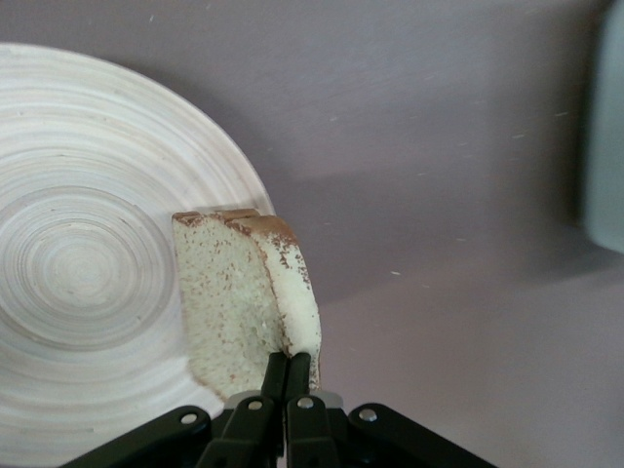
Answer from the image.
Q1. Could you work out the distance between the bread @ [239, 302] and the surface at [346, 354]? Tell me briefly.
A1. approx 8.8 in

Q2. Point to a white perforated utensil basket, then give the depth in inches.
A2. I don't see the white perforated utensil basket anywhere in the frame.

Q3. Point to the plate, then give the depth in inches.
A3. [88, 273], 10.6 in

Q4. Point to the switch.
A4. I can't spot any switch.

